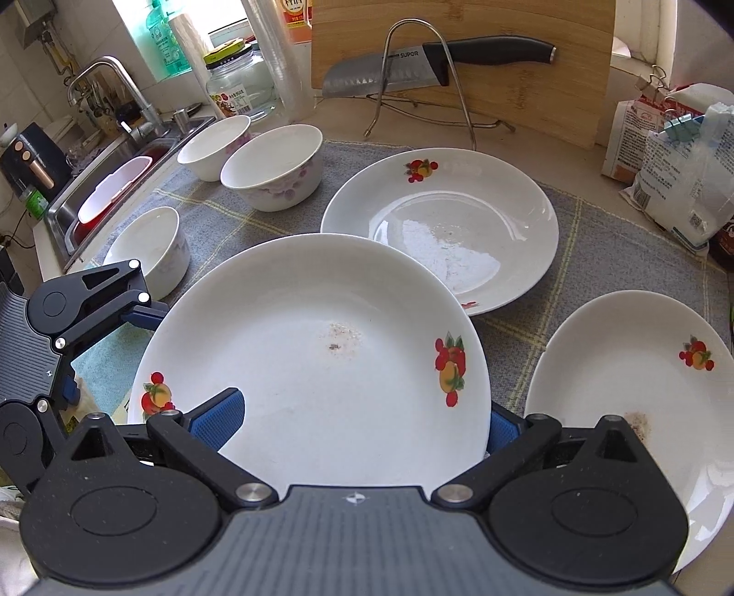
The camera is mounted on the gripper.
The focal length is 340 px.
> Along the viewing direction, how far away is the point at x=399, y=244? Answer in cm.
The point at x=399, y=244 sits about 26.9cm away.
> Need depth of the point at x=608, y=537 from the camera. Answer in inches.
The camera is 1.4in from the point at x=608, y=537.
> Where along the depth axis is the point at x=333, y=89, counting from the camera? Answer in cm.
Roughly 36.4cm from the viewpoint.
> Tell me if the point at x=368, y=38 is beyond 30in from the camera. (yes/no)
No
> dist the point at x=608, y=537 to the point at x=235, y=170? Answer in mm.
Just about 389mm.
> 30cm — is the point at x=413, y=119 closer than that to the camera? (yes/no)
No
